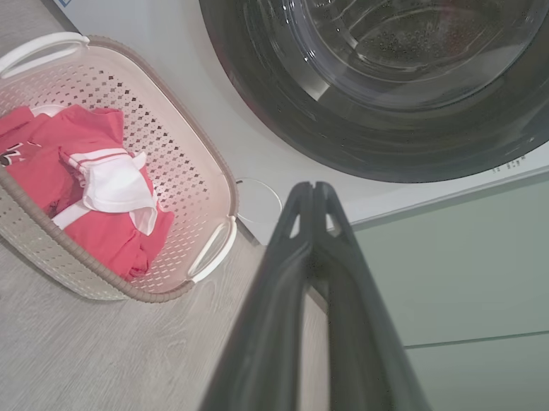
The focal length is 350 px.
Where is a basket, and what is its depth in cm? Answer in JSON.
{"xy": [92, 74], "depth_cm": 46.3}
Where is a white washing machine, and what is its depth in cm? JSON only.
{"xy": [410, 53], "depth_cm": 46.9}
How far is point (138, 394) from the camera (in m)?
0.465
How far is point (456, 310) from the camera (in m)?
0.755
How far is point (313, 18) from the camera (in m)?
0.469
